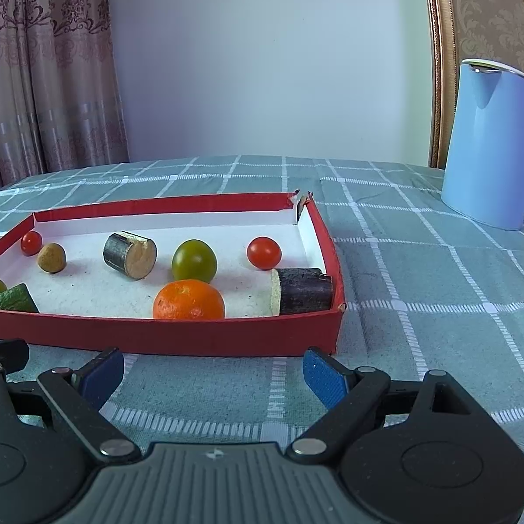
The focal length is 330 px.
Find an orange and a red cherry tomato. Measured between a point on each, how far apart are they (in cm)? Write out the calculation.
Orange: at (182, 298), depth ≈ 19.7 cm
Red cherry tomato: at (264, 255), depth ≈ 26.8 cm
Difference across the image ≈ 6.8 cm
Depth difference = 26.8 - 19.7 = 7.1 cm
Total distance = sqrt(difference across the image^2 + depth difference^2) = sqrt(6.8^2 + 7.1^2) = 9.8 cm
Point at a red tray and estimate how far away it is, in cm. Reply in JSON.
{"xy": [225, 221], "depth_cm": 35.0}
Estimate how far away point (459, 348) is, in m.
0.175
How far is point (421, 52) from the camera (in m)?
0.709
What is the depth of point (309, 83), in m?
0.956
